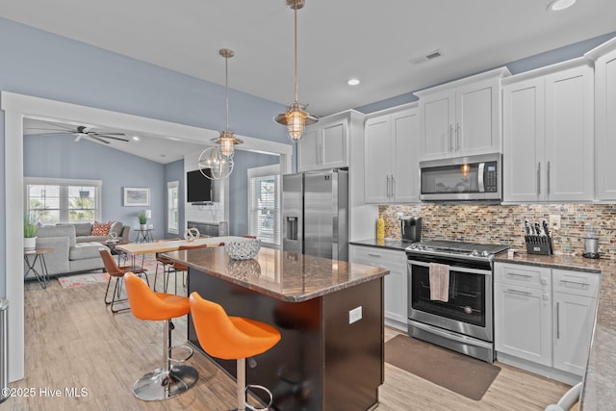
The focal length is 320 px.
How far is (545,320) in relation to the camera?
2.54 meters

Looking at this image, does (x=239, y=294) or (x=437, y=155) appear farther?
(x=437, y=155)

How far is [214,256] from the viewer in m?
2.74

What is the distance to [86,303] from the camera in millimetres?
4496

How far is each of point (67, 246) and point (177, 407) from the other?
532 centimetres

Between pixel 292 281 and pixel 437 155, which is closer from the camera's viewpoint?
pixel 292 281

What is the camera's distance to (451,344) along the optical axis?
305cm

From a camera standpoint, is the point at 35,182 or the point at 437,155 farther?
the point at 35,182

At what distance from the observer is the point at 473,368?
2.74m

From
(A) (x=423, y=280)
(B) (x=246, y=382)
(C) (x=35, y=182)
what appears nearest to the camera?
(B) (x=246, y=382)

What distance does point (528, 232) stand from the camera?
2963 millimetres

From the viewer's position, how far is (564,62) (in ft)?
8.70

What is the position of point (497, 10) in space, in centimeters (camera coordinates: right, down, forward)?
(143, -147, 238)

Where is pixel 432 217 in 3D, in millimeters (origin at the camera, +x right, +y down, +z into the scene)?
(1528, 142, 3867)

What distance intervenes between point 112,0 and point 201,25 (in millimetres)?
633

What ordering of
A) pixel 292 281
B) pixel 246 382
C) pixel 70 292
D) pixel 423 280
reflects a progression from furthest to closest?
pixel 70 292 > pixel 423 280 > pixel 246 382 > pixel 292 281

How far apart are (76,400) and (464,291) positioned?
325cm

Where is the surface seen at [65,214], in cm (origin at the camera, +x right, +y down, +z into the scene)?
(-704, 25, 917)

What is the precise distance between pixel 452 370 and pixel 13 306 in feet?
11.9

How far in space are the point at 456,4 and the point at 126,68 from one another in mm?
3027

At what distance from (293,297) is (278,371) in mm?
896

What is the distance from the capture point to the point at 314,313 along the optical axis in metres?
1.87

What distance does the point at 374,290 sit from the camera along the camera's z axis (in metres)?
2.18
